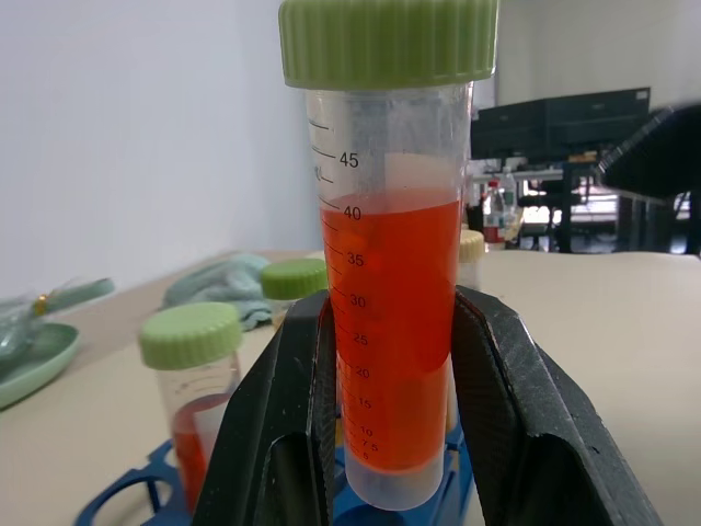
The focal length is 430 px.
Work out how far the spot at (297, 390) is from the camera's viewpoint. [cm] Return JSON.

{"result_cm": 6.4}

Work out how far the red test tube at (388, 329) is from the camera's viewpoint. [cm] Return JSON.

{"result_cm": 8.2}

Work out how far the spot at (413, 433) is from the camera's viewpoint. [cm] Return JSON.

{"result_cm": 9.6}

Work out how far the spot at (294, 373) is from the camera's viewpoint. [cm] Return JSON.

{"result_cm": 6.8}

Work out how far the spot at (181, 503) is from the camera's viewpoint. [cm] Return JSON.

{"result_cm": 16.6}

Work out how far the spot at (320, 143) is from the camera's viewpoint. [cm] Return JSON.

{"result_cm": 7.3}

